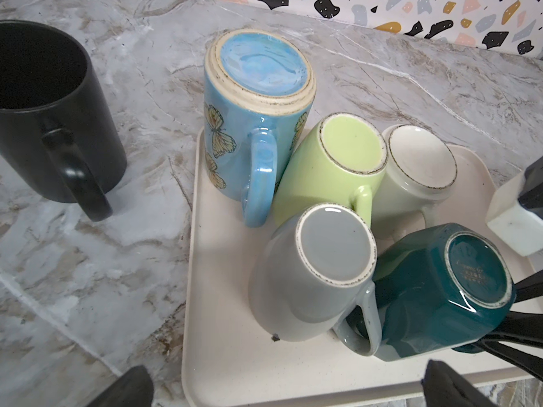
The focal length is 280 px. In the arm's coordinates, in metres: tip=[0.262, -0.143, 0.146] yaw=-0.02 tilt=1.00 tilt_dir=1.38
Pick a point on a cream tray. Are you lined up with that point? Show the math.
Cream tray: pixel (241, 371)
Going straight down, the gripper lands at: (244, 383)
Error right in the picture ≈ -0.003 m
Error up in the picture ≈ 0.008 m
Picture right, in the arm's axes = (cos(yaw), sin(yaw)) = (cos(-0.02), sin(-0.02)) = (1.000, -0.020)
Picture up, in the arm's axes = (-sin(yaw), cos(yaw)) = (0.020, 1.000)
Move = error right × picture right + error up × picture up = -0.003 × (1.000, -0.020) + 0.008 × (0.020, 1.000) = (-0.003, 0.008) m
Target = tip + move = (0.262, -0.143) + (-0.003, 0.008) = (0.259, -0.135) m
Length of the move = √((-0.003)² + 0.008²) = 0.009 m
Lined up (within 0.02 m)? 0.009 < 0.02, so yes
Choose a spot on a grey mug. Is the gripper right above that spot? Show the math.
Grey mug: pixel (310, 276)
Going straight down, the gripper lands at: (244, 383)
Error right in the picture ≈ 0.020 m
Error up in the picture ≈ 0.046 m
Picture right, in the arm's axes = (cos(yaw), sin(yaw)) = (cos(-0.02), sin(-0.02)) = (1.000, -0.020)
Picture up, in the arm's axes = (-sin(yaw), cos(yaw)) = (0.020, 1.000)
Move = error right × picture right + error up × picture up = 0.020 × (1.000, -0.020) + 0.046 × (0.020, 1.000) = (0.021, 0.046) m
Target = tip + move = (0.262, -0.143) + (0.021, 0.046) = (0.283, -0.097) m
Length of the move = √(0.021² + 0.046²) = 0.051 m
Lined up (within 0.02 m)? 0.051 ≥ 0.02, so no
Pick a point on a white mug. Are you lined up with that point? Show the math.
White mug: pixel (417, 169)
Going straight down, the gripper lands at: (244, 383)
Error right in the picture ≈ 0.129 m
Error up in the picture ≈ 0.152 m
Picture right, in the arm's axes = (cos(yaw), sin(yaw)) = (cos(-0.02), sin(-0.02)) = (1.000, -0.020)
Picture up, in the arm's axes = (-sin(yaw), cos(yaw)) = (0.020, 1.000)
Move = error right × picture right + error up × picture up = 0.129 × (1.000, -0.020) + 0.152 × (0.020, 1.000) = (0.132, 0.149) m
Target = tip + move = (0.262, -0.143) + (0.132, 0.149) = (0.394, 0.006) m
Length of the move = √(0.132² + 0.149²) = 0.199 m
Lined up (within 0.02 m)? 0.199 ≥ 0.02, so no
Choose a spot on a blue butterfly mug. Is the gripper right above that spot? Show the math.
Blue butterfly mug: pixel (254, 135)
Going straight down, the gripper lands at: (244, 383)
Error right in the picture ≈ -0.015 m, ignoring height (the point only appears right of the landing spot because of the viewpoint)
Error up in the picture ≈ 0.141 m
Picture right, in the arm's axes = (cos(yaw), sin(yaw)) = (cos(-0.02), sin(-0.02)) = (1.000, -0.020)
Picture up, in the arm's axes = (-sin(yaw), cos(yaw)) = (0.020, 1.000)
Move = error right × picture right + error up × picture up = -0.015 × (1.000, -0.020) + 0.141 × (0.020, 1.000) = (-0.012, 0.141) m
Target = tip + move = (0.262, -0.143) + (-0.012, 0.141) = (0.250, -0.002) m
Length of the move = √((-0.012)² + 0.141²) = 0.142 m
Lined up (within 0.02 m)? 0.142 ≥ 0.02, so no
